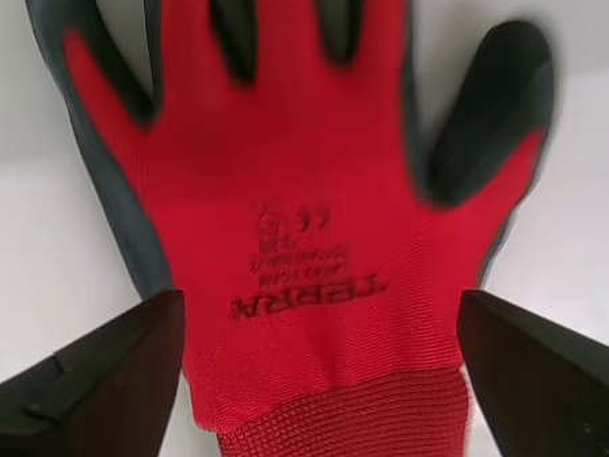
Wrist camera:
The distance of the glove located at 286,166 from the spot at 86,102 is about 6.6 centimetres.
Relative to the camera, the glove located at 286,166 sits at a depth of 17.2 centimetres.
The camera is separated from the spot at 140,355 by 7.7 centimetres.
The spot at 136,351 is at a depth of 7.5 centimetres.
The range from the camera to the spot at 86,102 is 15.8 centimetres.
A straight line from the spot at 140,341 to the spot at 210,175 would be 9.5 centimetres long.
